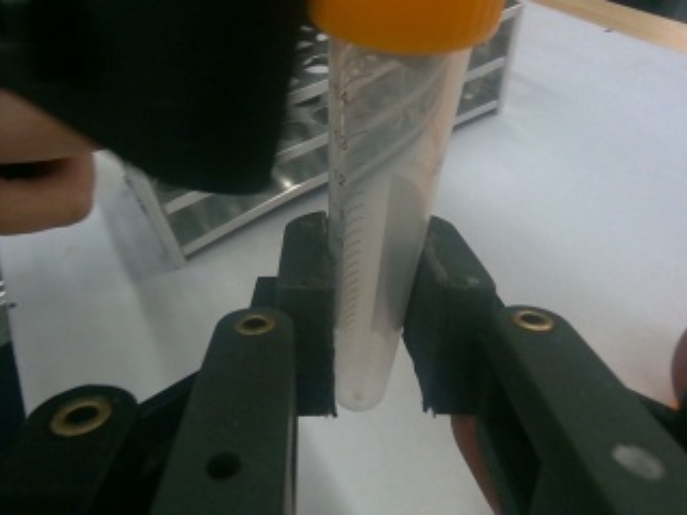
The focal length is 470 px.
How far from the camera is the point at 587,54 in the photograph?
1.244ft

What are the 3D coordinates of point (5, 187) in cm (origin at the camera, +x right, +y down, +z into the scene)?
(-9.5, -2.0, 12.8)

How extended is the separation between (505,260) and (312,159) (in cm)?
11.9

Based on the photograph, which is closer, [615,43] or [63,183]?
[63,183]

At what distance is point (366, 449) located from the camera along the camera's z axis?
0.596ft

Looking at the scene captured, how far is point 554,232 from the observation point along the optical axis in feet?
0.83

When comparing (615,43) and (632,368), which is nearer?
(632,368)

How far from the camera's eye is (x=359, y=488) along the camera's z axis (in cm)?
17.3

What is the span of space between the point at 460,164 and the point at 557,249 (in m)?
0.08

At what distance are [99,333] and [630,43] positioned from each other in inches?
17.47

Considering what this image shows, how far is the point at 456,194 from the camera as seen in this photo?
0.906ft

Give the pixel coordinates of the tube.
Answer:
(383, 215)

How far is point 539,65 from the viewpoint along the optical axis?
37.2 centimetres

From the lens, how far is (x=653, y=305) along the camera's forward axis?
21.7 centimetres

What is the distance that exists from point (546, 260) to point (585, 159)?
93 mm

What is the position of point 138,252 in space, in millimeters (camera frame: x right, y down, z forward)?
(-117, -3, 262)

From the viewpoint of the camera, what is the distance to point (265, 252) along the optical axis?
25.6 cm

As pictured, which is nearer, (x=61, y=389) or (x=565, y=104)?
(x=61, y=389)
